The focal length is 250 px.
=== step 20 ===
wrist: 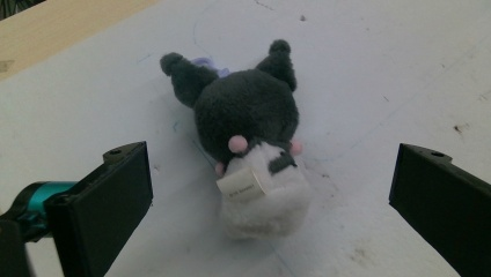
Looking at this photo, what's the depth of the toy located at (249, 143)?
137 mm
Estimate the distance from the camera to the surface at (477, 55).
219 mm
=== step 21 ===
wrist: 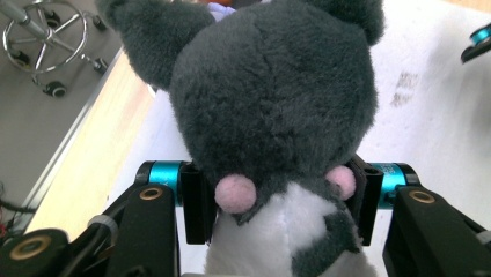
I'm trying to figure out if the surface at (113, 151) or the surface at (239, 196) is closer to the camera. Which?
The surface at (239, 196)
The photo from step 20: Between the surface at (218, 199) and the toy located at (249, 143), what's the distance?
59 mm
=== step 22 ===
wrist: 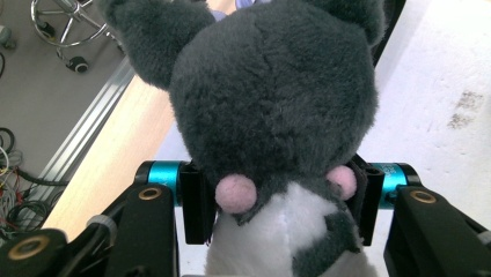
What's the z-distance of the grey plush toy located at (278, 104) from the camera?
63 mm
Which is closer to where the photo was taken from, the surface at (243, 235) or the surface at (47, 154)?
The surface at (243, 235)
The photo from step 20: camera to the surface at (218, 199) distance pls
176 mm
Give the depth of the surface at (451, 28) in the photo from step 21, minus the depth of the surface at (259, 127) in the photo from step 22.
268 mm
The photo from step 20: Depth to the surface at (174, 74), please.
166 mm
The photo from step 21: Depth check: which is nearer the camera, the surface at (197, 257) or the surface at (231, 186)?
The surface at (231, 186)
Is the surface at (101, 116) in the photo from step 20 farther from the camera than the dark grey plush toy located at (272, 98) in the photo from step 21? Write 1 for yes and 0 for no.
1
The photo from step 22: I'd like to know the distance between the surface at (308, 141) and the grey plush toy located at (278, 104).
12 mm
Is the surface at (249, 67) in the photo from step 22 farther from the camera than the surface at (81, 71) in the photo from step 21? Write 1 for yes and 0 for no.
0
